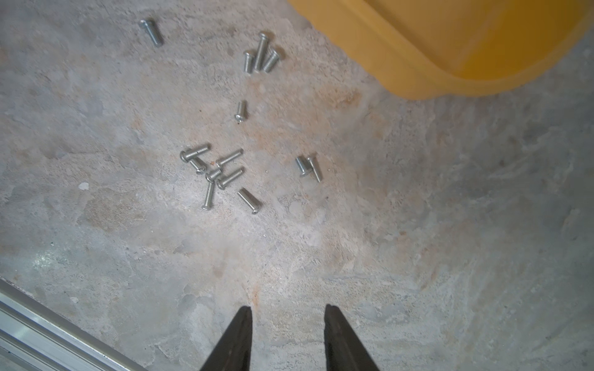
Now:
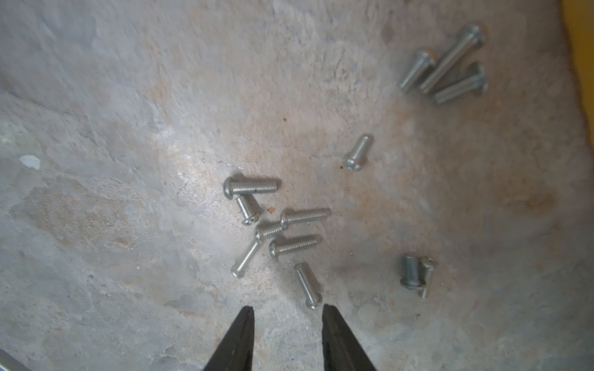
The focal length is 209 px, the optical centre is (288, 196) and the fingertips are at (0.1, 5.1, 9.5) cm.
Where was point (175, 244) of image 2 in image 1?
[168, 206]
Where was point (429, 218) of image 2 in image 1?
[298, 132]
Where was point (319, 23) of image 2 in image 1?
[198, 60]
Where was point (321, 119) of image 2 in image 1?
[217, 103]
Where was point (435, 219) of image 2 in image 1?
[302, 131]
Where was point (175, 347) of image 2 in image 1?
[189, 284]
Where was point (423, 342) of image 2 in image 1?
[342, 217]
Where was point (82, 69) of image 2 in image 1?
[100, 126]
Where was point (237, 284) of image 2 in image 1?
[210, 220]
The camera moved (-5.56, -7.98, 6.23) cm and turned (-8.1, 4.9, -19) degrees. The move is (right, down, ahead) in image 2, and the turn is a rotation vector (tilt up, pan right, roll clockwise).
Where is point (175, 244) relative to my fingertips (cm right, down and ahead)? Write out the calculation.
Match in image 1: (168, 206)
Lens distortion: small
Without the rotation = (168, 206) rotated by (8.1, -4.9, 19) degrees = (149, 131)
Parallax in y = 131 − 244 = -113 px
Pixels from centre = 131 − 196 = -65 px
Depth = (focal length × move down − pixels from centre × move ahead) ÷ parallax = (209 × (-7.98) − (-65) × 6.23) ÷ (-113) = (-1667.82 − (-404.95)) ÷ (-113) = -1262.87 ÷ (-113) = 11.2 cm
Right of the camera ≈ -6.0 cm
Down from the camera ≈ 2.4 cm
Offset = (right, down, depth) − fingertips = (-6.0, 2.4, 11.2) − (0.1, 5.1, 9.5) = (-6.1, -2.7, 1.7) cm
Between the fingers? no
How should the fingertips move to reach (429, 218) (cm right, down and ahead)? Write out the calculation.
Match in image 1: (298, 132)
Lens distortion: small
Without the rotation = (298, 132) rotated by (8.1, -4.9, 19) degrees = (307, 103)
Parallax in x = 307 − 429 = -122 px
Pixels from centre = 307 − 288 = 19 px
Depth = (focal length × move right − pixels from centre × move ahead) ÷ parallax = (209 × (-5.56) − 19 × 6.23) ÷ (-122) = (-1162.04 − 118.37) ÷ (-122) = -1280.41 ÷ (-122) = 10.5 cm
Right of the camera = (x − centre x) × depth ÷ focal length = (429 − 288) × 10.5 ÷ 209 = 7.1 cm
Down from the camera = (y − centre y) × depth ÷ focal length = (218 − 196) × 10.5 ÷ 209 = 1.1 cm
Offset = (right, down, depth) − fingertips = (7.1, 1.1, 10.5) − (0.1, 5.1, 9.5) = (7.0, -4.0, 1.0) cm
Between the fingers? no
